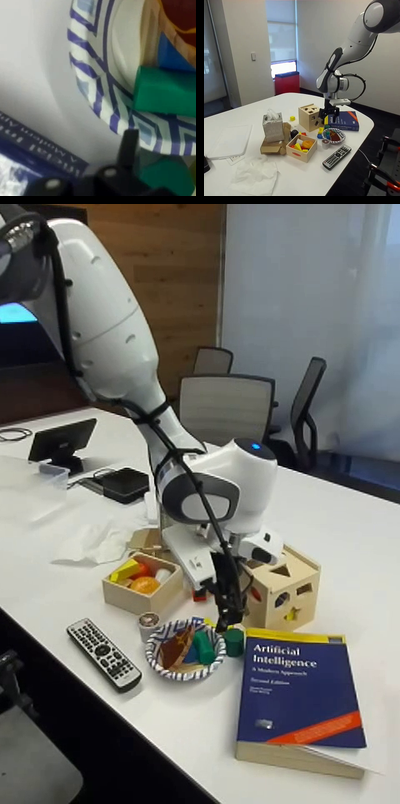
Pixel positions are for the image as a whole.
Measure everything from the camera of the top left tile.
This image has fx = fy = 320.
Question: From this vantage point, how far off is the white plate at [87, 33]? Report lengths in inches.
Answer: That's 8.1 inches.

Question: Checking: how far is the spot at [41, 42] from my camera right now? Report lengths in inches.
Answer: Approximately 9.5 inches.

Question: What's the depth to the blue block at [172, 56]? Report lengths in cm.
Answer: 20.9 centimetres, roughly.

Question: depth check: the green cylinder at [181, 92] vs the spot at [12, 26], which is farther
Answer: That would be the spot at [12, 26].

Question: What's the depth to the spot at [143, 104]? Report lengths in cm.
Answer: Depth: 21.8 centimetres.

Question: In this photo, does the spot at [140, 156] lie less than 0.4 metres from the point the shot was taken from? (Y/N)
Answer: Y

